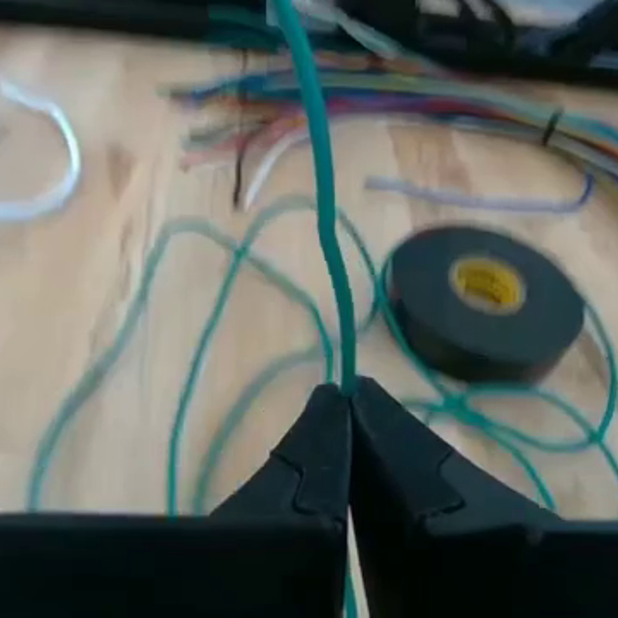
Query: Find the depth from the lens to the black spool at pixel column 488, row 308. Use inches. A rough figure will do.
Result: It's about 8 inches away.
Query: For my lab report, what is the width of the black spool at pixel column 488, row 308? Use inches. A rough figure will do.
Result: 3 inches, roughly.
